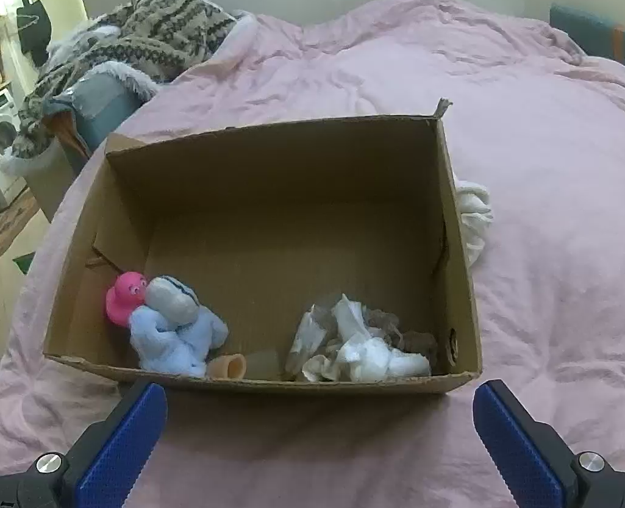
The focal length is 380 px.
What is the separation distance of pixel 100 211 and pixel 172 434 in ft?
0.636

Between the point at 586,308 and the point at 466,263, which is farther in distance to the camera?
the point at 586,308

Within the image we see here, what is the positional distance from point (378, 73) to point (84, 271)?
889 mm

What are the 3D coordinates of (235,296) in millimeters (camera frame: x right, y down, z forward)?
(-67, 37, 319)

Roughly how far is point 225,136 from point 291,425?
0.222m

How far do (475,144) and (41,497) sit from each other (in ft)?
1.949

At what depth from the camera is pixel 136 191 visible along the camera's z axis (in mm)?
338

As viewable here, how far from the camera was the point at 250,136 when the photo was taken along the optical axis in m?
0.279

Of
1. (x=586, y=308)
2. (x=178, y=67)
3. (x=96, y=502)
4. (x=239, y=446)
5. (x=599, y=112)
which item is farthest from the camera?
(x=178, y=67)

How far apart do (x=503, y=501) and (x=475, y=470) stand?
0.029 m

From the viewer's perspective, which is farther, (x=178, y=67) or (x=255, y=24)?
(x=255, y=24)

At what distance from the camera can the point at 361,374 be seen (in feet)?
0.705

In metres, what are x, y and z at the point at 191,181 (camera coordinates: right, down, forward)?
(-0.111, -0.067, 0.326)

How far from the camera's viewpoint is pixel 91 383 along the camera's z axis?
284 millimetres

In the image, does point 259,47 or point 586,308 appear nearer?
point 586,308

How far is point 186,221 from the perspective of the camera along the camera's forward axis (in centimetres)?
37.1

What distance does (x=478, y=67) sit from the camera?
91.8cm

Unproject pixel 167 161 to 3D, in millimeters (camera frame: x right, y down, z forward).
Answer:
(-125, -81, 303)

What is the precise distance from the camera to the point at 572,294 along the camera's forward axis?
0.936 feet

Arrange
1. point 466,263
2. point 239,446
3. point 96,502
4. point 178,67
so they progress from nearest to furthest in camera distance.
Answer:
point 96,502 < point 466,263 < point 239,446 < point 178,67

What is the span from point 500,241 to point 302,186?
0.207m

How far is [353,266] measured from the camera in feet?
1.040

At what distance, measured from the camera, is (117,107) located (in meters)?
0.622
